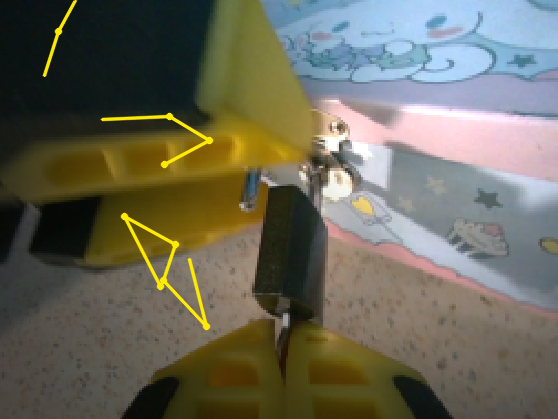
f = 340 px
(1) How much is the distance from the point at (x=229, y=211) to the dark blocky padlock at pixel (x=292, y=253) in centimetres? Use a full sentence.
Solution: Going straight from the point at (x=229, y=211) to the dark blocky padlock at pixel (x=292, y=253) covers 4.5cm.
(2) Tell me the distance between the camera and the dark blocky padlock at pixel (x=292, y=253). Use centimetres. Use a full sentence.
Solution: The range from the camera to the dark blocky padlock at pixel (x=292, y=253) is 8.3cm.
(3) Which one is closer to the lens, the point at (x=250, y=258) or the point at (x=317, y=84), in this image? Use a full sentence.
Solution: The point at (x=250, y=258) and the point at (x=317, y=84) differ in depth, and the closer of them is the point at (x=317, y=84).
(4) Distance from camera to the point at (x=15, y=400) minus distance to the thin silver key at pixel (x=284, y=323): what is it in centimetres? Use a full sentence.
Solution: The depth of the point at (x=15, y=400) minus the depth of the thin silver key at pixel (x=284, y=323) comes out to 10.6cm.
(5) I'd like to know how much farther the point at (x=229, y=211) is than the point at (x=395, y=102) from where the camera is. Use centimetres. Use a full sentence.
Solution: In this image, the point at (x=229, y=211) is behind the point at (x=395, y=102) by roughly 3.4cm.
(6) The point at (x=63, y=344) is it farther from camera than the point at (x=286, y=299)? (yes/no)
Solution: Yes
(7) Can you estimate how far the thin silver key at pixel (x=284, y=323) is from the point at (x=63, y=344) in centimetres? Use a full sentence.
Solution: From the point at (x=63, y=344) to the thin silver key at pixel (x=284, y=323) it is 18.4cm.
